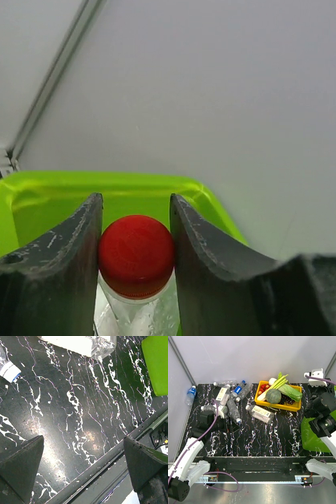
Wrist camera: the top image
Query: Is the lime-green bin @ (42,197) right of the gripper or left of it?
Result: Left
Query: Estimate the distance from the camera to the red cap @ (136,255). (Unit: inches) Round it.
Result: Approx. 5 inches
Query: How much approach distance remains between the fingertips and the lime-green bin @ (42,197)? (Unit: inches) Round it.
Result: Approx. 3 inches
